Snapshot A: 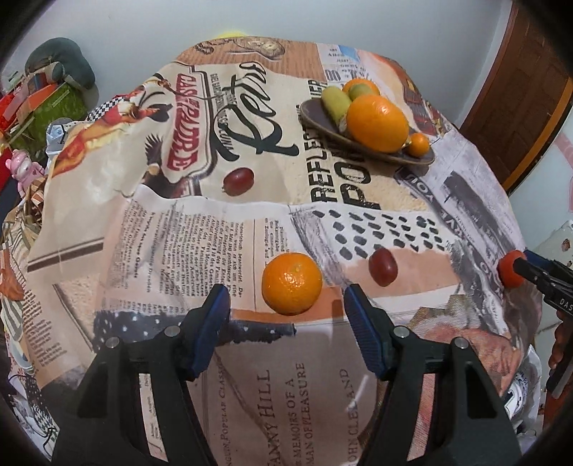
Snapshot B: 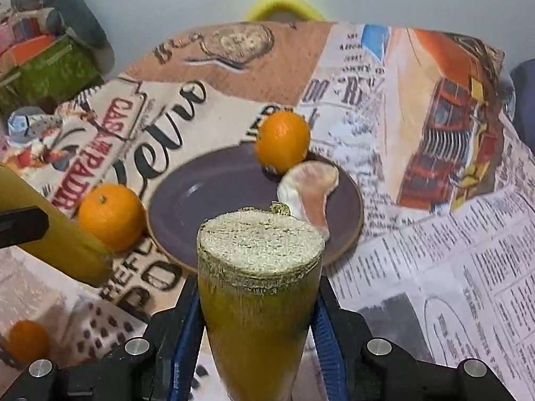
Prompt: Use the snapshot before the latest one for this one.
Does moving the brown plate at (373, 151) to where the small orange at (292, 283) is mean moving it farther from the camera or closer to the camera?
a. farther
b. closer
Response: b

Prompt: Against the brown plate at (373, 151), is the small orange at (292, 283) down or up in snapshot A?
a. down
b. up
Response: a

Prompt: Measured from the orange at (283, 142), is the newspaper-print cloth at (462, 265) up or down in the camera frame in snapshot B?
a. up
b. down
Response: b

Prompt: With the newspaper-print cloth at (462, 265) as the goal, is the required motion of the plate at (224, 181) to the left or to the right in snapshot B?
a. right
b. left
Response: a

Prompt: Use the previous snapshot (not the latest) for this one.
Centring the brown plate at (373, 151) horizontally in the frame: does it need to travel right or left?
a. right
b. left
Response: b

